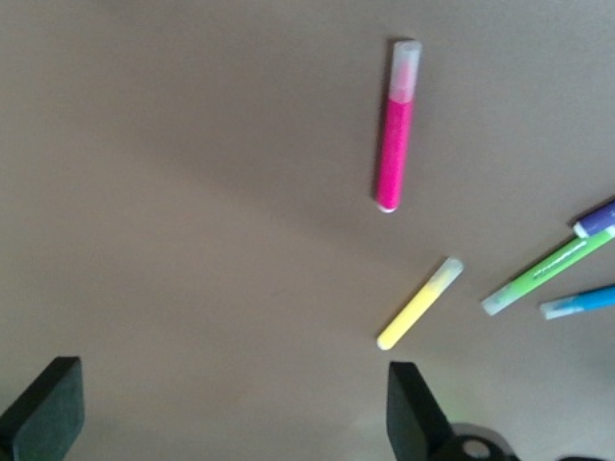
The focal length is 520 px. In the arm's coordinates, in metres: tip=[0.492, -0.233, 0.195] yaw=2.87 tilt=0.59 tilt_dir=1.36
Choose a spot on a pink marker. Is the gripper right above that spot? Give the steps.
Pink marker: pixel (397, 131)
Spot straight below the gripper: (235, 92)
Gap right in the picture ≈ 0.105 m
Gap up in the picture ≈ -0.029 m
Picture right, in the arm's axes = (cos(yaw), sin(yaw)) = (cos(2.87), sin(2.87)) = (-0.963, 0.268)
Picture up, in the arm's axes = (-sin(yaw), cos(yaw)) = (-0.268, -0.963)
Move = gap right × picture right + gap up × picture up = 0.105 × (-0.963, 0.268) + (-0.029) × (-0.268, -0.963) = (-0.093, 0.056) m
New position = tip + move = (0.492, -0.233) + (-0.093, 0.056) = (0.399, -0.177) m
Length of the move = √((-0.093)² + 0.056²) = 0.109 m
Lined up (within 0.02 m)? 0.109 ≥ 0.02, so no
